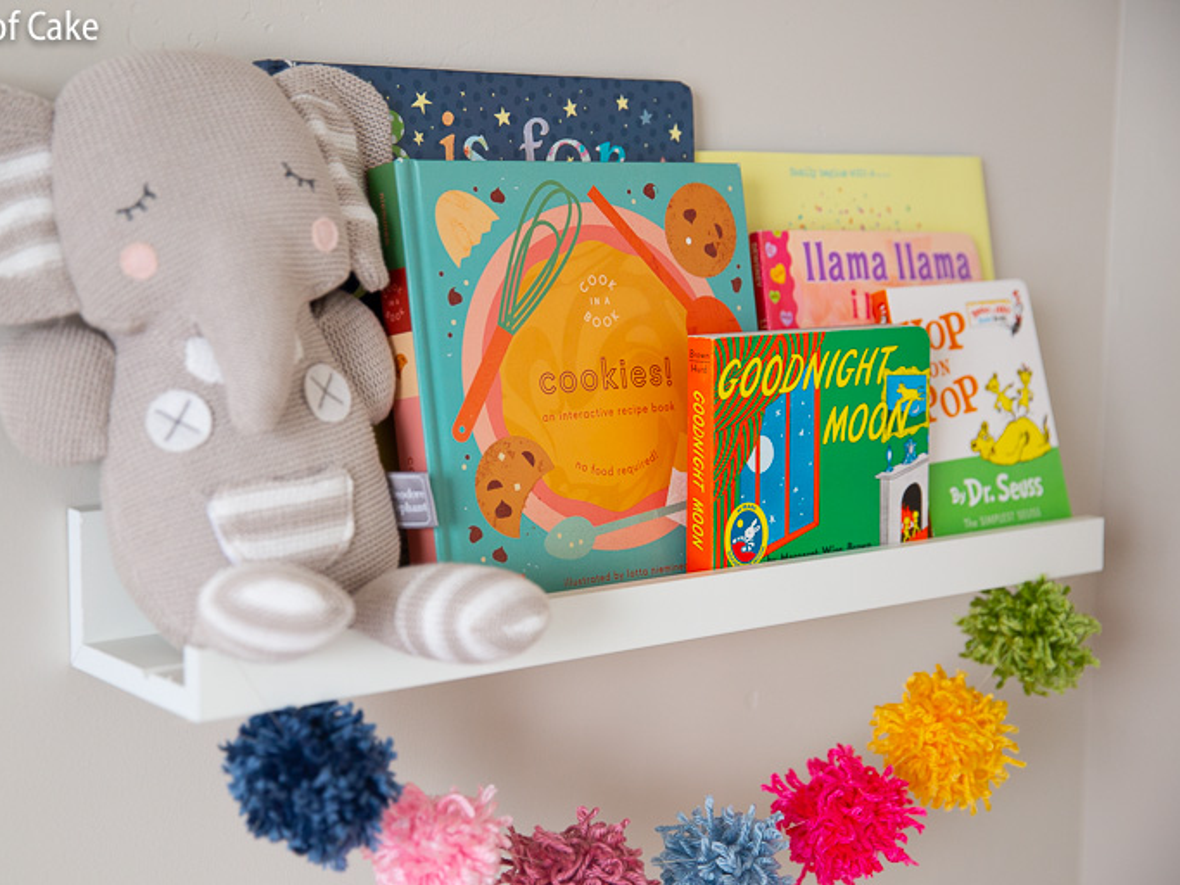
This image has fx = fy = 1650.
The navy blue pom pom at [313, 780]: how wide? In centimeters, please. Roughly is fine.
roughly 7 centimeters
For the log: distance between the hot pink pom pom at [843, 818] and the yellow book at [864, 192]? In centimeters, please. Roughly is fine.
roughly 38 centimeters
